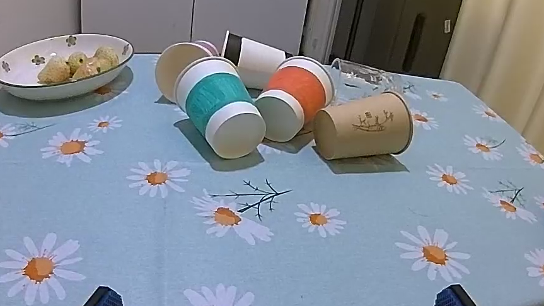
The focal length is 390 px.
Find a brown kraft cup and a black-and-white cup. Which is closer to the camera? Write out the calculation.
Brown kraft cup: at (363, 125), depth ≈ 37.1 cm
Black-and-white cup: at (253, 55), depth ≈ 47.1 cm
Depths: 37.1 < 47.1
Closer: brown kraft cup
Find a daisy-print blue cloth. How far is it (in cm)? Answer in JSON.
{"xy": [217, 240], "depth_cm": 28.4}
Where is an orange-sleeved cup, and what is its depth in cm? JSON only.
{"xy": [295, 98], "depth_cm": 38.9}
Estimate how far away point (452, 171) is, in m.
0.424
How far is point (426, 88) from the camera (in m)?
0.643
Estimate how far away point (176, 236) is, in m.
0.280
